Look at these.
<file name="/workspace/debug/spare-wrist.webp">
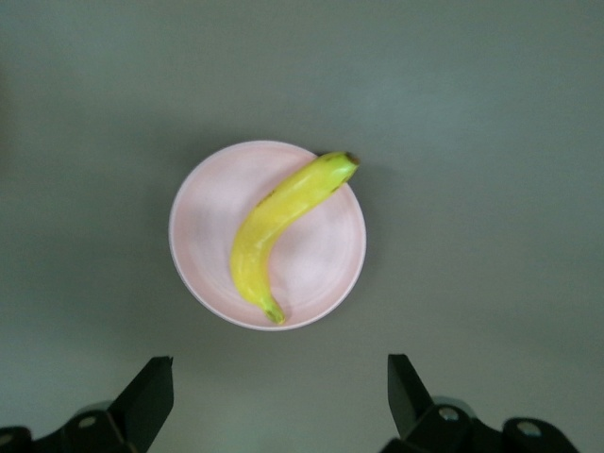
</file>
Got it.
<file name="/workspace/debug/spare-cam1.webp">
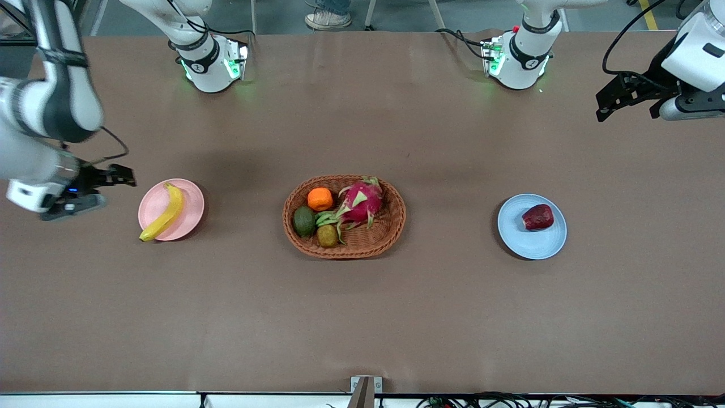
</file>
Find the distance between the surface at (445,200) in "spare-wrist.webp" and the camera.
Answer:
35.6 cm
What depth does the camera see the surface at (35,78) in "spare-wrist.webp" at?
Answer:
35.1 cm
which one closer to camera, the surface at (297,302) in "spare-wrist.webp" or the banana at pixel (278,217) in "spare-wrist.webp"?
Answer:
the banana at pixel (278,217) in "spare-wrist.webp"
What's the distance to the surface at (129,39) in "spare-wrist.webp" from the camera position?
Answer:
33.4 cm
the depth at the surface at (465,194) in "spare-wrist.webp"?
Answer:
35.3 cm
